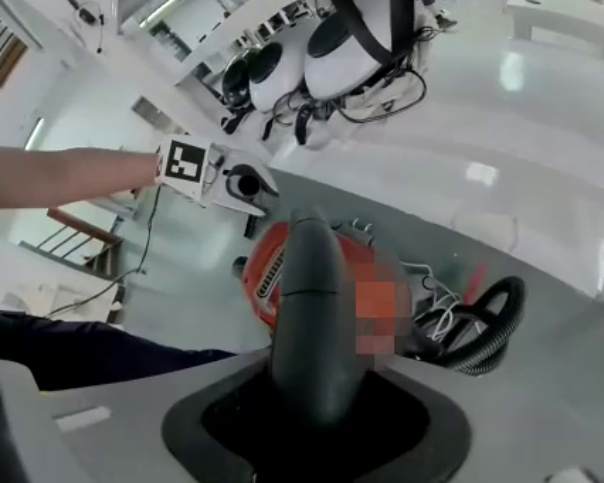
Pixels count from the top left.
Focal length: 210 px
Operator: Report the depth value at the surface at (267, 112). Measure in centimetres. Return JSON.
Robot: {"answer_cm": 76.9}
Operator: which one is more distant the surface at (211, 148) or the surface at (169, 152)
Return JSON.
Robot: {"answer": "surface at (211, 148)"}
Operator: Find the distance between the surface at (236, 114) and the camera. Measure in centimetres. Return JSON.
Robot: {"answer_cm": 109.3}
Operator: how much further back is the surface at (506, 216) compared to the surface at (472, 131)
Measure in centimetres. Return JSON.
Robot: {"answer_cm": 25.0}
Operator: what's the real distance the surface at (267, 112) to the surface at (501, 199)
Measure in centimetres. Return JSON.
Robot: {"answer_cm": 97.6}
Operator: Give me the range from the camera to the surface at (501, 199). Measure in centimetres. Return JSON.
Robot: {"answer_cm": 62.1}
